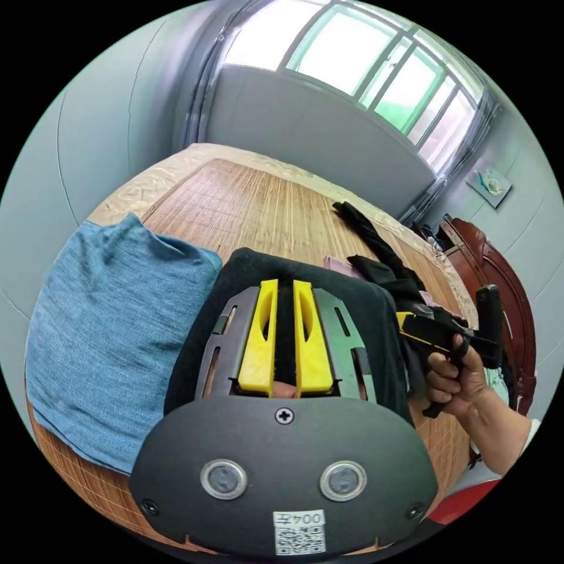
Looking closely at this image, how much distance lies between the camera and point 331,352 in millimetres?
73

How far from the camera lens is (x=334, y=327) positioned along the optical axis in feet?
0.280

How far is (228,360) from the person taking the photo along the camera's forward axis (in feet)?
0.224

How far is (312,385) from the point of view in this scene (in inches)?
2.40

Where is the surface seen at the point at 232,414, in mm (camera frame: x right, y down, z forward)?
(-17, 43, 45)

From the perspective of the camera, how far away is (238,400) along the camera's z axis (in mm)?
49

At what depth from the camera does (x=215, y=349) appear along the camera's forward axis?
7.4 cm

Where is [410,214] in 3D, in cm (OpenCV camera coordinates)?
(180.6, -101.9, 179.0)

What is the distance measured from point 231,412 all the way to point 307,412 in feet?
0.085

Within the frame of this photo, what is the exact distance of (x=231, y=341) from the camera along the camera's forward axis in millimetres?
77

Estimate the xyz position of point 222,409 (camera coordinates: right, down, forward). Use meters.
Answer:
(-0.021, 0.042, 0.046)

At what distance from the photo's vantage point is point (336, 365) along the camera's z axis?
0.222ft

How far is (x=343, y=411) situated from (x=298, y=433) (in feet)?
0.057

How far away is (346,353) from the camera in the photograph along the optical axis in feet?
0.238
